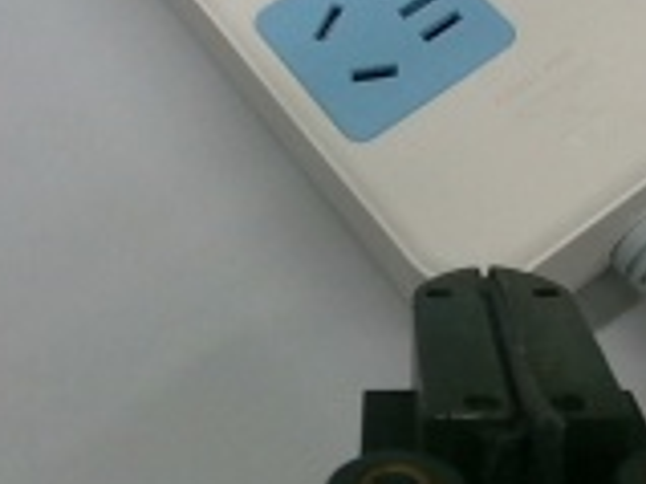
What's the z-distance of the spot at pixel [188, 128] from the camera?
Approximately 18.9 centimeters.

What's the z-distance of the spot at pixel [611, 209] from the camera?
Approximately 13.1 centimeters.

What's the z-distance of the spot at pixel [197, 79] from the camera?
Approximately 19.4 centimeters.

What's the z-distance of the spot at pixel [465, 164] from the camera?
Approximately 13.9 centimeters.

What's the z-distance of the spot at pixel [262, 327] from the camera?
Approximately 16.7 centimeters.

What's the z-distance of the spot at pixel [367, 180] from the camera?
Approximately 14.1 centimeters.

